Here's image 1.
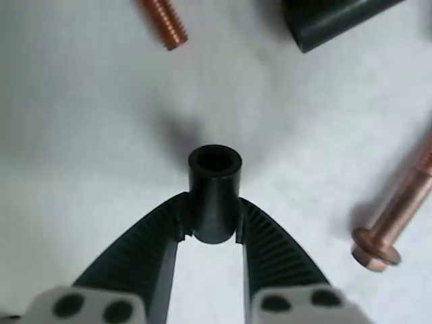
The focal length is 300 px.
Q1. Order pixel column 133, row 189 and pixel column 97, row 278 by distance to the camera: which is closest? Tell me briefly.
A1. Pixel column 97, row 278, by the look of it.

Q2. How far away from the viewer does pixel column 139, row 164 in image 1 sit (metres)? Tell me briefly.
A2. Maybe 0.130 metres.

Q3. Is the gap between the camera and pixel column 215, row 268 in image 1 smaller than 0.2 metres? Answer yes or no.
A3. Yes.

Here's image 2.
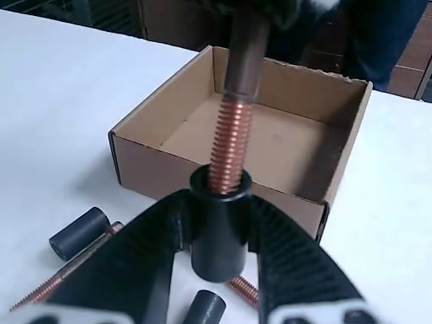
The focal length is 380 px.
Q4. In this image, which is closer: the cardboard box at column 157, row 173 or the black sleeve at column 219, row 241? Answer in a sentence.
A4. The black sleeve is closest.

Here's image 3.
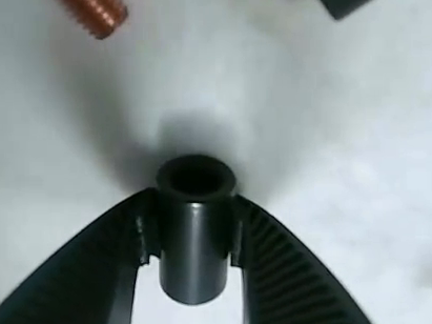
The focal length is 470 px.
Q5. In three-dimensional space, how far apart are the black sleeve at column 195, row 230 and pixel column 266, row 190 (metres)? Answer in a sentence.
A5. It's about 0.024 metres.

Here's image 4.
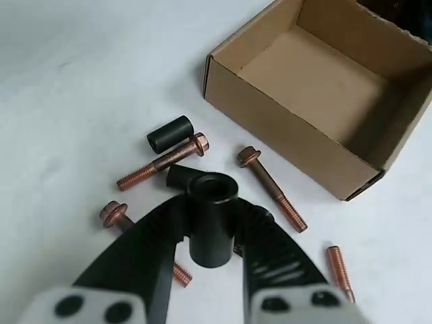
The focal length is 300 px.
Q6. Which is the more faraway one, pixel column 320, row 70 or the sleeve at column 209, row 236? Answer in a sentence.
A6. It would be pixel column 320, row 70.

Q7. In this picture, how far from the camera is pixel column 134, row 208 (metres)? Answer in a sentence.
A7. The camera is 0.218 metres from pixel column 134, row 208.

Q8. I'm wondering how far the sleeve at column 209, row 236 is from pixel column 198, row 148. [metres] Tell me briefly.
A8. Approximately 0.122 metres.

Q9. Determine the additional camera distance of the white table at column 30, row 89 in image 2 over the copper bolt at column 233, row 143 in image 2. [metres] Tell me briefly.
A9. Something like 0.285 metres.

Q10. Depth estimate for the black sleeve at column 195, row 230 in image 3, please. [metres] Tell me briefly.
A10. About 0.119 metres from the camera.

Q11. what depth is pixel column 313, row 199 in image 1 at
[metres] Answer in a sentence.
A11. It's about 0.131 metres away.

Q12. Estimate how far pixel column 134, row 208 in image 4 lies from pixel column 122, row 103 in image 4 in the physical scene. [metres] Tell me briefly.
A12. 0.097 metres

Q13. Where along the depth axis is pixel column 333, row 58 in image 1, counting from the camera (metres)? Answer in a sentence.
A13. The camera is 0.105 metres from pixel column 333, row 58 in image 1.

